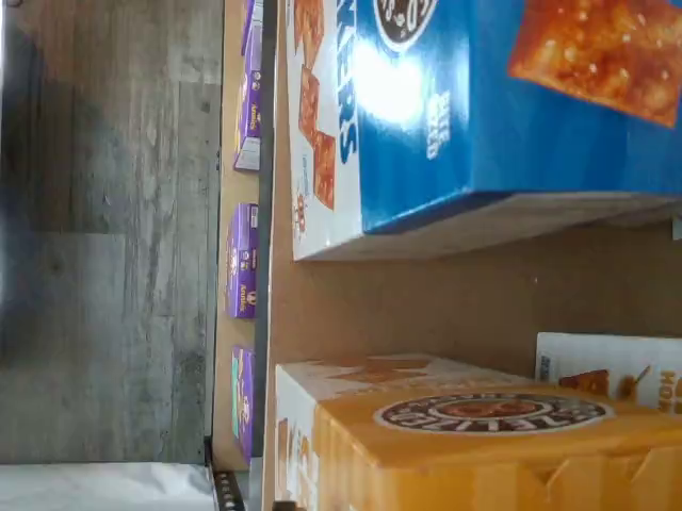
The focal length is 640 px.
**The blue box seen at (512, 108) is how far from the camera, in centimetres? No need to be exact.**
12 centimeters.

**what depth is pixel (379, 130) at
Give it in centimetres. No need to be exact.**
17 centimeters.

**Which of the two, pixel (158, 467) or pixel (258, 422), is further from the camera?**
Pixel (158, 467).

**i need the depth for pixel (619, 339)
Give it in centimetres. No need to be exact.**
28 centimeters.

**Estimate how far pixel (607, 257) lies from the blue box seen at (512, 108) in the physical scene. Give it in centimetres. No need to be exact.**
28 centimeters.

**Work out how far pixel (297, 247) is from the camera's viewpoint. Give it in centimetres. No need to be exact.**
31 centimeters.

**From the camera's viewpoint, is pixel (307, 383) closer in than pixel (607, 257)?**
Yes.

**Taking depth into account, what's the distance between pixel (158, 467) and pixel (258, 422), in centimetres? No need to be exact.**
67 centimeters.

